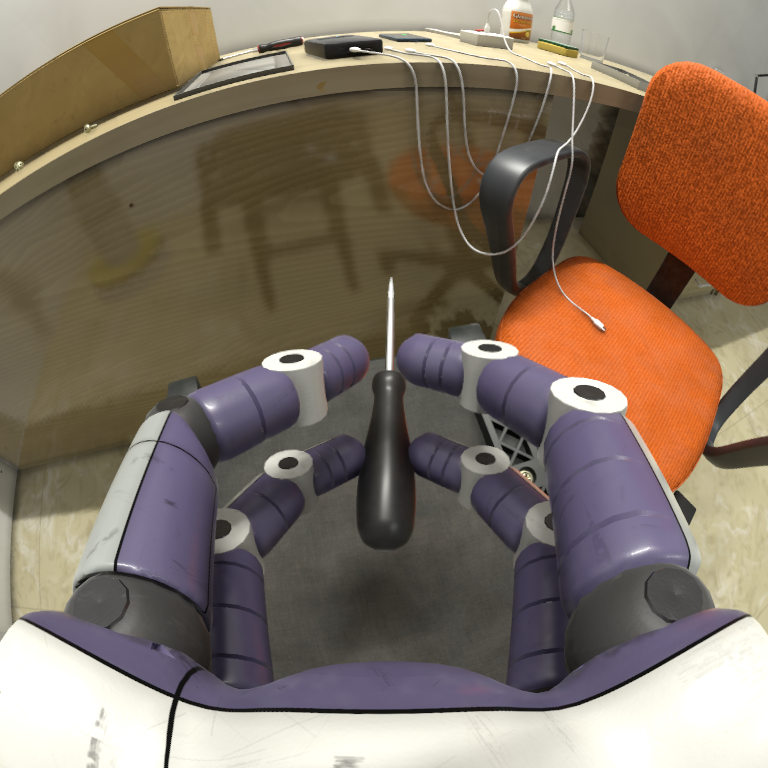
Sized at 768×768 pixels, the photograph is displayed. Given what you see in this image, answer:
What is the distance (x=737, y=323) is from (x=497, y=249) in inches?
61.03

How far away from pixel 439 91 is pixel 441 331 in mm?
552

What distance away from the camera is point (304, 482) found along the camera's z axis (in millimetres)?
177

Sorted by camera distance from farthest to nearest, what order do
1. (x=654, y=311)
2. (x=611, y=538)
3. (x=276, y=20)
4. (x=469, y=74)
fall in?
(x=276, y=20) > (x=654, y=311) > (x=469, y=74) > (x=611, y=538)

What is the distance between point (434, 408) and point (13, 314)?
774 millimetres

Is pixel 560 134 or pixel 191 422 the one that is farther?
pixel 560 134

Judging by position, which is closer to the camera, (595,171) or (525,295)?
(525,295)

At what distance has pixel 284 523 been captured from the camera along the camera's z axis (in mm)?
159

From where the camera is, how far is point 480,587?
28.7 centimetres

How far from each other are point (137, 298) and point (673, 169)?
95.6 centimetres

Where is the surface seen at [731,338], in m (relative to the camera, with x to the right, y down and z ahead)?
(1.477, -0.193, 1.091)

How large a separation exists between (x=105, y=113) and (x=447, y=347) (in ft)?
2.14

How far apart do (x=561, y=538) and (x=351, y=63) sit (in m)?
0.53

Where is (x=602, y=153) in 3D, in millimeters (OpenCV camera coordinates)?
(926, -977, 1181)

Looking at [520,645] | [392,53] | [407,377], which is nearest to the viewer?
[520,645]

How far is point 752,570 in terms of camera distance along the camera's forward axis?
0.62 metres

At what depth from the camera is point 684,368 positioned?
1.662 ft

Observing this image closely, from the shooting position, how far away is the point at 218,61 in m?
0.55

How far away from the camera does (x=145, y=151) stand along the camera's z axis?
0.36m

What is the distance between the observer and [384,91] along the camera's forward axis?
391 millimetres

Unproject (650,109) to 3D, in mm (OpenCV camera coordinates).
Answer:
(437, -450, 382)

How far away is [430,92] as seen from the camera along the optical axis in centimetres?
40.2

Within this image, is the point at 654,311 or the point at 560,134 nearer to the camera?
the point at 654,311
